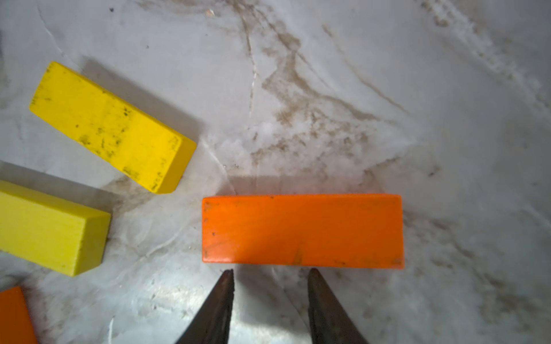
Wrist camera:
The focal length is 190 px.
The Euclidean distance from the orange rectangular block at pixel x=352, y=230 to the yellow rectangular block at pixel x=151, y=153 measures 4.0 inches.
